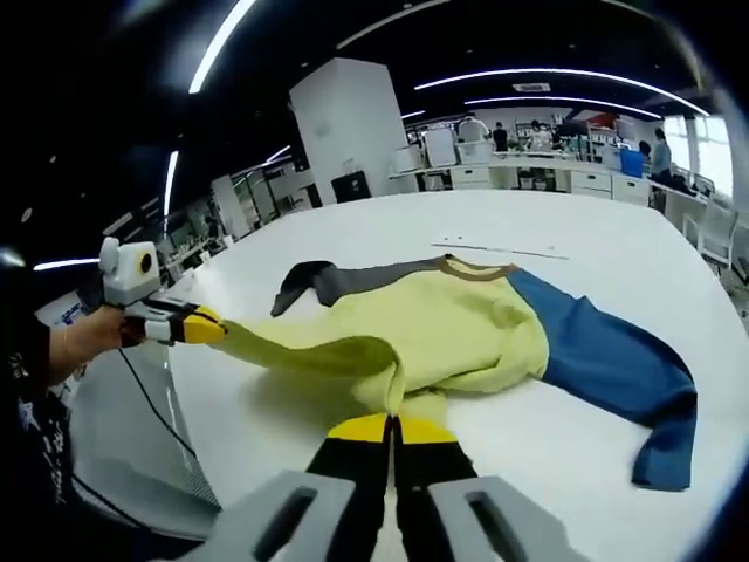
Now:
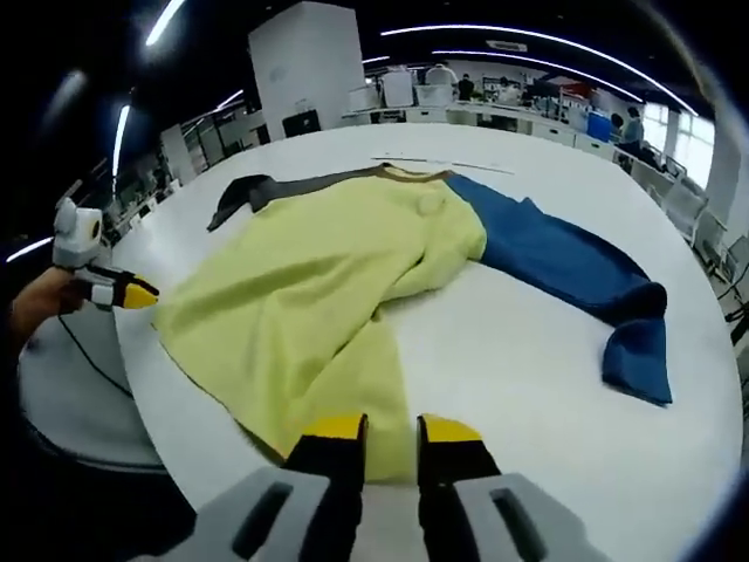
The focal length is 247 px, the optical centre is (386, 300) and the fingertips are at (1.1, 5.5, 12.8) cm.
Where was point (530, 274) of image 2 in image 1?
[587, 390]
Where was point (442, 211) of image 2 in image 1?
[506, 316]
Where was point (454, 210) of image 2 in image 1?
[518, 315]
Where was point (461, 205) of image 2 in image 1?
[524, 309]
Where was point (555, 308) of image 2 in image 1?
[602, 420]
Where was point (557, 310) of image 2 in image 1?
[604, 422]
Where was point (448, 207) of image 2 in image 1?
[512, 312]
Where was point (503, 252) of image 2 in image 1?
[564, 366]
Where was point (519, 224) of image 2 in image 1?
[577, 329]
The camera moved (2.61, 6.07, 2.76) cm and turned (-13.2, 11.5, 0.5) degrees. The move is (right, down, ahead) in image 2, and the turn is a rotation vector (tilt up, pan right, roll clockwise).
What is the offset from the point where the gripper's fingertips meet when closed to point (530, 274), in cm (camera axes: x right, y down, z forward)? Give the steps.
In image 1: (587, 390)
Lens distortion: too large to triangulate
Estimated depth: about 18.2 cm
Right of the camera: about 12.1 cm
Down from the camera: about -2.2 cm
From the fingertips = (right, down, depth) - fingertips = (12.1, -2.2, 18.2) - (1.1, 5.5, 12.8) = (11.0, -7.7, 5.4) cm
Would the fingertips close on that exact spot? no
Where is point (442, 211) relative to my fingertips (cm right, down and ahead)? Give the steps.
In image 1: (506, 316)
Lens distortion: too large to triangulate
Estimated depth: about 24.8 cm
Right of the camera: about 6.0 cm
Down from the camera: about -9.6 cm
From the fingertips = (right, down, depth) - fingertips = (6.0, -9.6, 24.8) - (1.1, 5.5, 12.8) = (4.9, -15.1, 12.0) cm
Would the fingertips close on that exact spot? no
